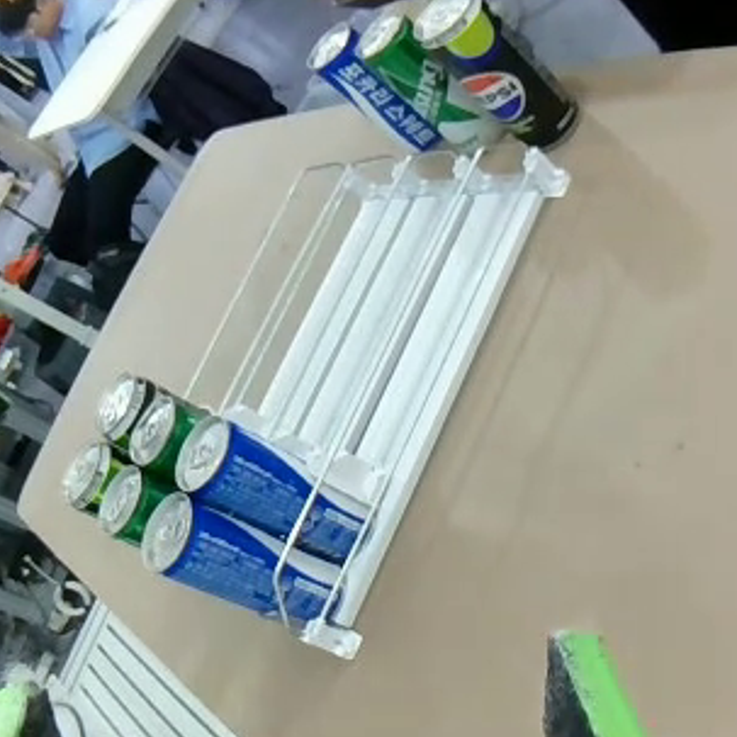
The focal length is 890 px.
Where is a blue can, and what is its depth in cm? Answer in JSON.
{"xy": [237, 475], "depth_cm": 52.9}
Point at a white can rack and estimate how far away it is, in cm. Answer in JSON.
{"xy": [383, 263], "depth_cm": 73.5}
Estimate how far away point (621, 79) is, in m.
0.632
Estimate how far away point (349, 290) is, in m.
0.754
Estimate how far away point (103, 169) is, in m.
2.913
